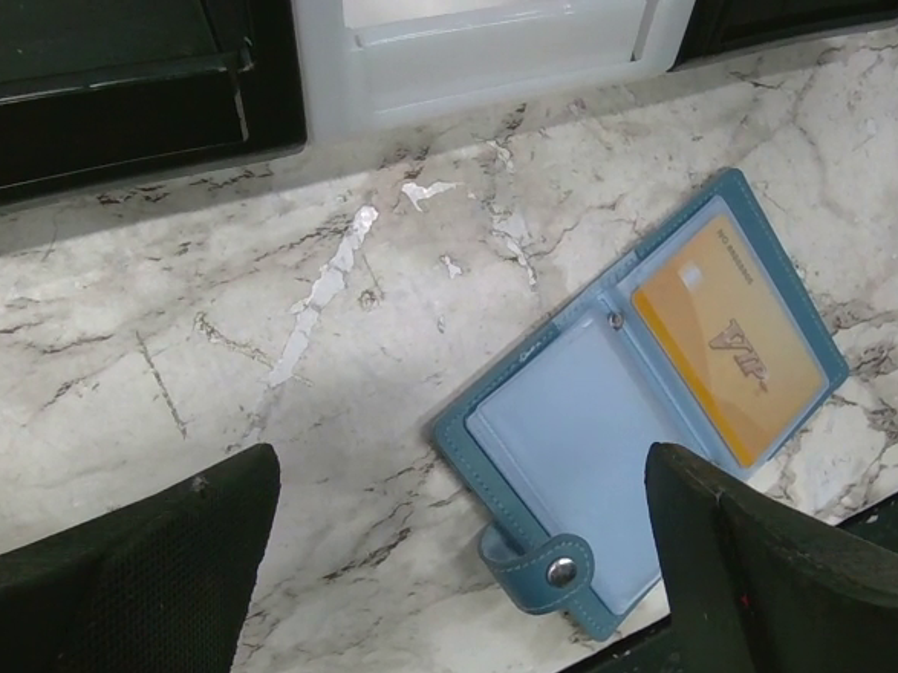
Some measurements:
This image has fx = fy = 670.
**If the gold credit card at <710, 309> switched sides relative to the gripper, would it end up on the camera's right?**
No

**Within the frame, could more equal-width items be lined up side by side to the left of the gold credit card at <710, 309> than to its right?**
Yes

